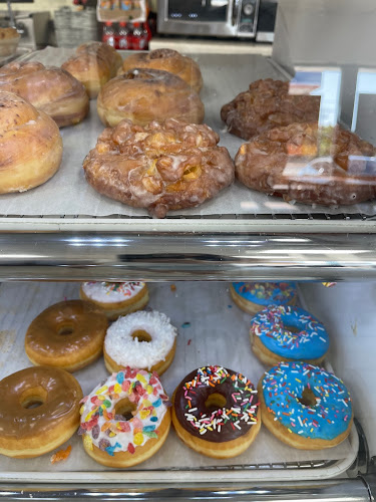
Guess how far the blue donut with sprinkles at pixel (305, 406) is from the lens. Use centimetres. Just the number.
68.5

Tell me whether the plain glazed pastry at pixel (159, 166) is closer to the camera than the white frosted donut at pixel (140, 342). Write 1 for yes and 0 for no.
1

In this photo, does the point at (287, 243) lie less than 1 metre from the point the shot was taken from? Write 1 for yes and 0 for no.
1

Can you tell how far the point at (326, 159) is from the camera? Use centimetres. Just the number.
57.4

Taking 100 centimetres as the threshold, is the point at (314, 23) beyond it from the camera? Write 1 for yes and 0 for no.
0

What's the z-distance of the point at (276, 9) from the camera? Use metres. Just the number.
0.602

